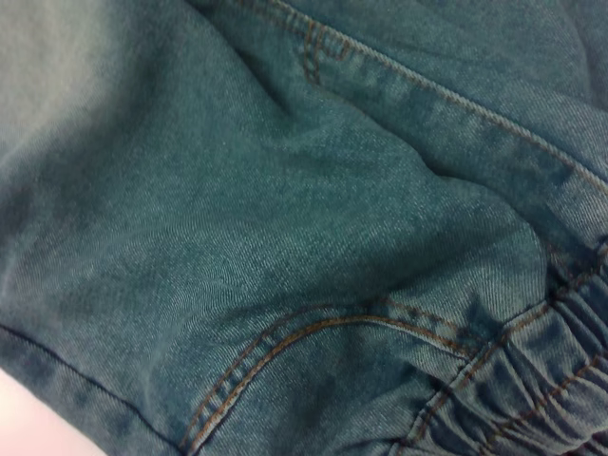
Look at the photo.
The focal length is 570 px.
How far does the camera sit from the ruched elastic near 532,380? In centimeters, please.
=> Roughly 18.6cm
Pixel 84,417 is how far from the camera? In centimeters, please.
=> Roughly 22.8cm
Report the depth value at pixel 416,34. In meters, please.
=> Roughly 0.231m
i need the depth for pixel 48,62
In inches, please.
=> Roughly 10.4in
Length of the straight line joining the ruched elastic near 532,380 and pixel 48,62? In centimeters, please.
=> Roughly 24.0cm
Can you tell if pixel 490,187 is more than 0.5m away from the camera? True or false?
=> False
